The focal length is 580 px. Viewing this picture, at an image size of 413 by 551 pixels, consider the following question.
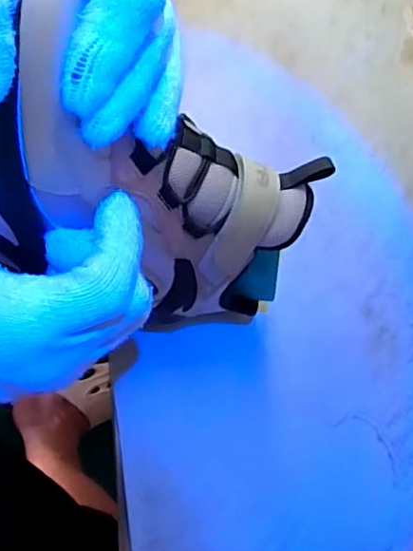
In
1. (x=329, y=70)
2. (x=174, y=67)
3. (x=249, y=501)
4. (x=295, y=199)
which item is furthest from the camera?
(x=329, y=70)

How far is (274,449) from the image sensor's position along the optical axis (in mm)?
397

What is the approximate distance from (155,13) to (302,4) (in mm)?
330

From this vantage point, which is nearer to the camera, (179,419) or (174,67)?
(174,67)

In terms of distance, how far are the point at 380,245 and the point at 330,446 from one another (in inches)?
6.10

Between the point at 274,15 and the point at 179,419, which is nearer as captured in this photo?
the point at 179,419

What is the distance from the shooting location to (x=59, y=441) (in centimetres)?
93.3

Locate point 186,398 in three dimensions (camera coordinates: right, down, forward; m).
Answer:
(-0.015, 0.087, 0.401)

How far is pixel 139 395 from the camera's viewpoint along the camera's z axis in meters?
0.40

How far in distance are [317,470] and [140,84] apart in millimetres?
281

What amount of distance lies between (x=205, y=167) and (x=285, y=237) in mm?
60

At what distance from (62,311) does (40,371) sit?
0.03 meters

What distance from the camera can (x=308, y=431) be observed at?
40.2cm

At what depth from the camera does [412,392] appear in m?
0.41

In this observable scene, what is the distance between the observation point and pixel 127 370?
1.312 ft

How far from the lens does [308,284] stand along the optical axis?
0.43m

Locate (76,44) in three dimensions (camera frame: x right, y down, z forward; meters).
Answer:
(-0.050, -0.087, 0.220)

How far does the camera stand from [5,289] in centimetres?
24.0

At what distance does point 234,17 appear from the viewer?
1.643 ft

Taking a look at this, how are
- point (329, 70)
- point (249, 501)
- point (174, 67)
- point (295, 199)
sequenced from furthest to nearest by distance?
point (329, 70) → point (249, 501) → point (295, 199) → point (174, 67)

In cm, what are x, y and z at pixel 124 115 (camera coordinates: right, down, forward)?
(-3.5, -6.7, 24.5)

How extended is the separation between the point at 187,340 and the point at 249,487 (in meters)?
0.11

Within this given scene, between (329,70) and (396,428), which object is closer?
(396,428)
